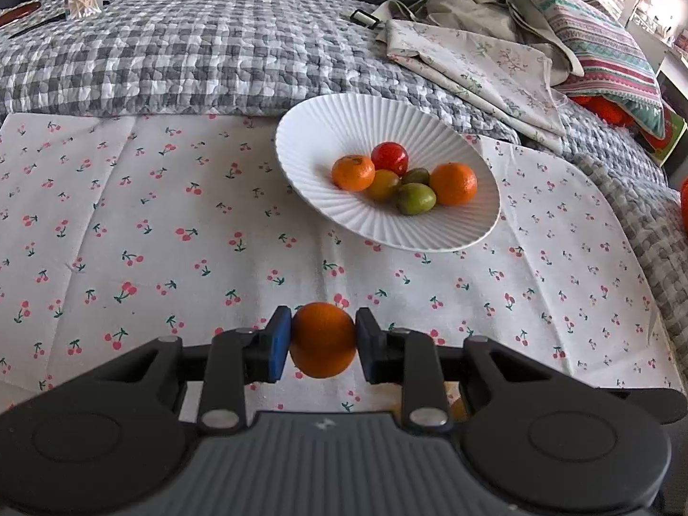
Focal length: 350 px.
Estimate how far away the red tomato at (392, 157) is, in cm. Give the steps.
Physical span ≈ 3.5 cm
Endpoints: (372, 151), (407, 162)
Span in the image = √((407 − 372)² + (162 − 151)²) = 37 px
Depth = focal length × physical span / span in the image = 350 × 3.5 / 37 = 33.1 cm
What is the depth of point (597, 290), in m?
0.30
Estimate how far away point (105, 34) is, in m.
0.32
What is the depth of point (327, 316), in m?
0.14
